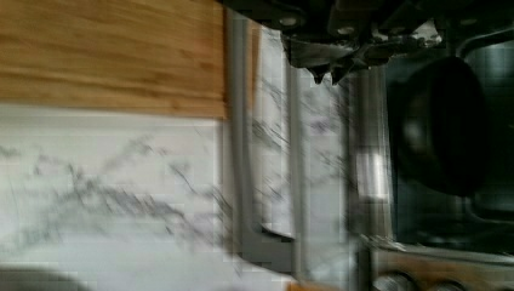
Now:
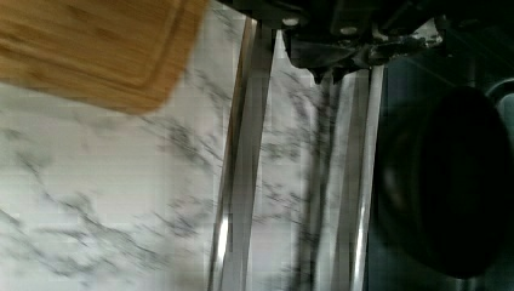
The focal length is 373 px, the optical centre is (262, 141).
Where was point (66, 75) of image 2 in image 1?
[192, 102]
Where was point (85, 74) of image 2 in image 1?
[203, 99]
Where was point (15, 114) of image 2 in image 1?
[160, 137]
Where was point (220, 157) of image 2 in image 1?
[286, 139]
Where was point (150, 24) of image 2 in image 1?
[232, 51]
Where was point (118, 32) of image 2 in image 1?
[215, 62]
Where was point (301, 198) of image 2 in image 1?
[343, 159]
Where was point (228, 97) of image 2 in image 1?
[281, 92]
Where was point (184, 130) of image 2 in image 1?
[260, 124]
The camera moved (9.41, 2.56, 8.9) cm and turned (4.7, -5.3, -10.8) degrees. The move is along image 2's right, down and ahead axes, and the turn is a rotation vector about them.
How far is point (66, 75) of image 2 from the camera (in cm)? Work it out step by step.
Same point in image 1: (192, 102)
Lens distortion: small
Corrected for the turn = (192, 102) rotated by (-4.7, 5.3, 10.8) degrees = (233, 124)
Disparity in x = 233 − 66 = 167 px
Pixels from centre = 233 − 262 = -29 px
Depth = (focal length × move right − pixels from centre × move ahead) / disparity = (373 × 9.41 − (-29) × 8.9) / 167 = (3509.93 − (-258.1)) / 167 = 3768.03 / 167 = 22.6 cm
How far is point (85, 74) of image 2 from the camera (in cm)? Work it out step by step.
Same point in image 1: (203, 99)
Lens distortion: small
Corrected for the turn = (203, 99) rotated by (-4.7, 5.3, 10.8) degrees = (244, 123)
Disparity in x = 244 − 85 = 159 px
Pixels from centre = 244 − 262 = -18 px
Depth = (focal length × move right − pixels from centre × move ahead) / disparity = (373 × 9.41 − (-18) × 8.9) / 159 = (3509.93 − (-160.2)) / 159 = 3670.13 / 159 = 23.1 cm
